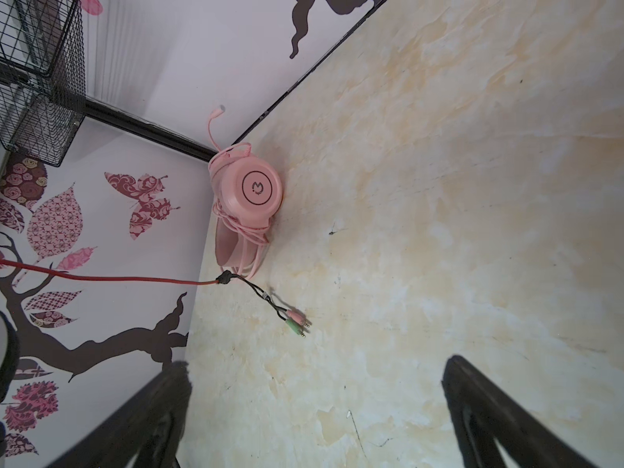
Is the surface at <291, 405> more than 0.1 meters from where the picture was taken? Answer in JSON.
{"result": true}
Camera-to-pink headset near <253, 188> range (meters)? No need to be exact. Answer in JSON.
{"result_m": 0.41}
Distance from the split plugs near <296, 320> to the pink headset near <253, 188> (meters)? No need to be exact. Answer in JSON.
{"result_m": 0.20}
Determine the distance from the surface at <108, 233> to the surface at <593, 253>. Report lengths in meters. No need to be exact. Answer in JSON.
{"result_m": 0.86}
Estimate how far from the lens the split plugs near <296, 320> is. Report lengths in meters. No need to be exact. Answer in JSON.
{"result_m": 0.36}
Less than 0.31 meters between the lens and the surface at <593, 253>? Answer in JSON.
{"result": true}
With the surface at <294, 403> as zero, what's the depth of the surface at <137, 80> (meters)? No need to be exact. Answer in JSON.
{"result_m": 0.26}
